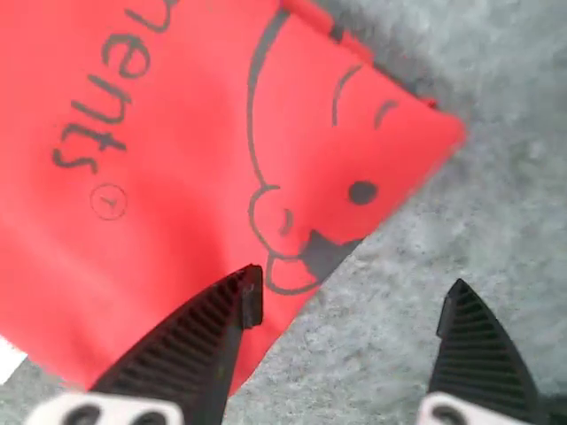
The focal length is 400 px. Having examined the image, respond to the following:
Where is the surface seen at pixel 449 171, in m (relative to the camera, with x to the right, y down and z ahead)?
(0.066, -0.015, 0.157)

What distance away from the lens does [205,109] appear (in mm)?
150

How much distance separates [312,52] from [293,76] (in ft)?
0.033

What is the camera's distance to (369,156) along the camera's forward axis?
0.152m

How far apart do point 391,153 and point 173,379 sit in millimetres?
108

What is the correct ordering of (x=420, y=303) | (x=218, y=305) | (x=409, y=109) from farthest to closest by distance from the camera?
1. (x=420, y=303)
2. (x=409, y=109)
3. (x=218, y=305)

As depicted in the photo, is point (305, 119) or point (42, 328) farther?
point (42, 328)

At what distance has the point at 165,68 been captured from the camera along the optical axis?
0.477ft

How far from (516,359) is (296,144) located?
98 millimetres

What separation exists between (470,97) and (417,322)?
104 mm

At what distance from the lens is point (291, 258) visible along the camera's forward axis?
0.568 feet

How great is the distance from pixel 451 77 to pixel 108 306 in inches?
6.77

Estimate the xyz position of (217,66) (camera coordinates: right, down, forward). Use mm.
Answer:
(-22, -51, 143)

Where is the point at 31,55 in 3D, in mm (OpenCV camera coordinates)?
(-89, -56, 145)

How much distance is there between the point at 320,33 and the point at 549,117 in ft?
0.290

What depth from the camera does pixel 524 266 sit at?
0.175m

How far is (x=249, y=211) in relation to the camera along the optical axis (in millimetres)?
166

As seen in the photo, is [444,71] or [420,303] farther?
[420,303]

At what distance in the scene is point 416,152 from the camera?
0.150 meters

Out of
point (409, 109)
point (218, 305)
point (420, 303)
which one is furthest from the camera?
point (420, 303)

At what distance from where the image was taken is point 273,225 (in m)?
0.167

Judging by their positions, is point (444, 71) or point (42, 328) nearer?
point (444, 71)

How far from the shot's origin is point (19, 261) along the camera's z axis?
0.586ft
